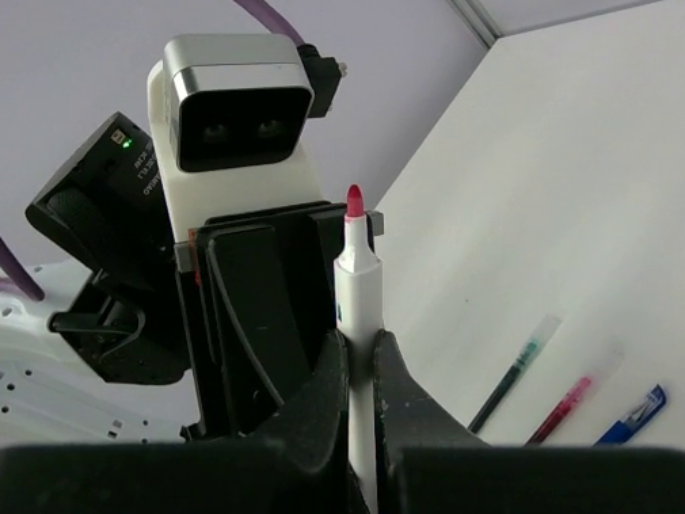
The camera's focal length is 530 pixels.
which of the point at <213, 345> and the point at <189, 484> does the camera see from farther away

point at <213, 345>

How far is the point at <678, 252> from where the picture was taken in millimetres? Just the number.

405

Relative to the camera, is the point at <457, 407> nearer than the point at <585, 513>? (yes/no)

No

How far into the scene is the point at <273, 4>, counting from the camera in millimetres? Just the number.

790

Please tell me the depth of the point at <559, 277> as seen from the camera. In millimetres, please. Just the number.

484

